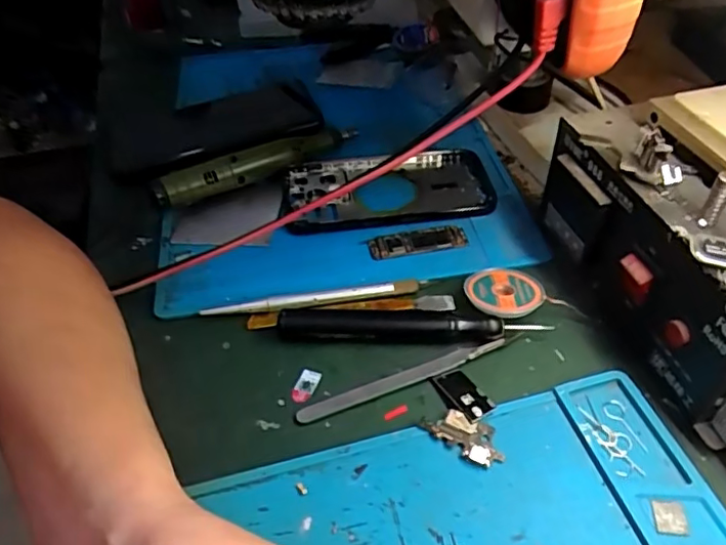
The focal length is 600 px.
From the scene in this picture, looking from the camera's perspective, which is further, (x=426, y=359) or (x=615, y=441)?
(x=426, y=359)

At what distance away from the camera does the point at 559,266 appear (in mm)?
362

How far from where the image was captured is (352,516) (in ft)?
0.866

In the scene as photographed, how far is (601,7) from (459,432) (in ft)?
0.657

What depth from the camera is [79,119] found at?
945 mm

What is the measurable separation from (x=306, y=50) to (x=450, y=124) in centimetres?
31.8

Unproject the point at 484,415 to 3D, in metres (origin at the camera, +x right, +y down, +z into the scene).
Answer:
(0.060, 0.070, 0.291)

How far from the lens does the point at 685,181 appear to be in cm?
28.7

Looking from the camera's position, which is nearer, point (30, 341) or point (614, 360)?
point (30, 341)

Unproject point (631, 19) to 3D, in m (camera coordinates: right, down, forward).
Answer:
(0.115, -0.108, 0.250)

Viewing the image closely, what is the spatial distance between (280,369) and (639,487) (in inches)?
7.24

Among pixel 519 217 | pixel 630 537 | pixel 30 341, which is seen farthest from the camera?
pixel 519 217

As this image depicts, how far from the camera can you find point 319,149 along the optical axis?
1.475 ft

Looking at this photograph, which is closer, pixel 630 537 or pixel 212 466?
pixel 630 537

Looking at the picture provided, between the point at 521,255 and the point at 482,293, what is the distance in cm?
5.4

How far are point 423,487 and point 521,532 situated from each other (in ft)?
0.152

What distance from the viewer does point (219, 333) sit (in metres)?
0.344

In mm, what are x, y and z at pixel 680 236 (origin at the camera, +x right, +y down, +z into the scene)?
(141, -16, 260)

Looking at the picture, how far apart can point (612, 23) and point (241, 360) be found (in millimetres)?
245

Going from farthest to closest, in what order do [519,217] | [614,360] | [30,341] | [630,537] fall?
[519,217]
[614,360]
[30,341]
[630,537]

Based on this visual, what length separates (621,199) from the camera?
29.4 centimetres

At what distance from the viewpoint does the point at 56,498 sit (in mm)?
222

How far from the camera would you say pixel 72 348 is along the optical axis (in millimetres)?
277
